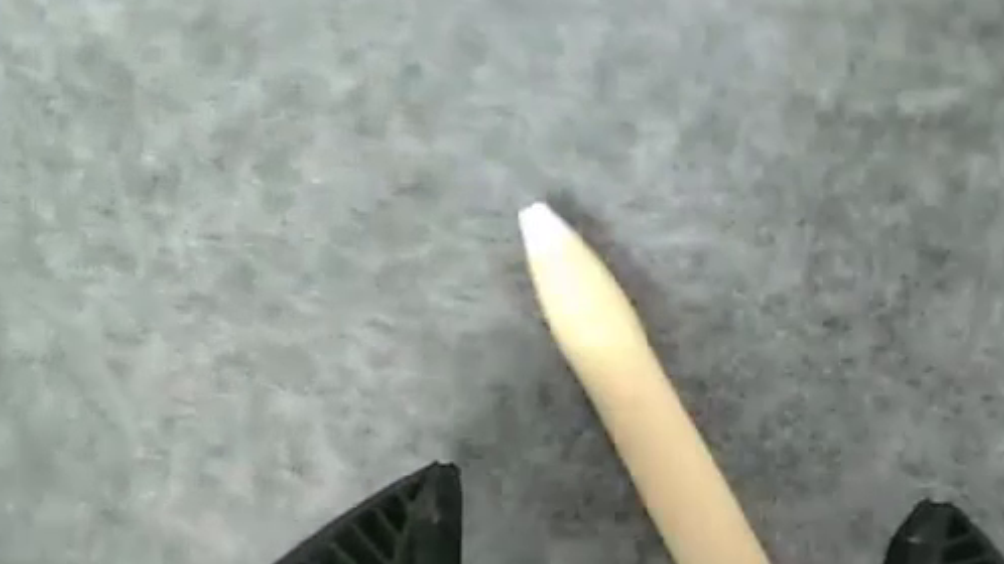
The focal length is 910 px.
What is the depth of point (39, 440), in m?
0.125
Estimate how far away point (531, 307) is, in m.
0.129
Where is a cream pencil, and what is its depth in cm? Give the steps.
Pixel: (623, 377)
Opposite edges: (659, 531), (732, 492)
Size in pixels = √((732 - 659)² + (531 - 492)²) = 83 px
True size ≈ 1.1 cm
Depth = focal length × true size / size in pixels = 910 × 1.1 / 83 = 12.1 cm
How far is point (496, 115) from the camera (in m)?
0.128
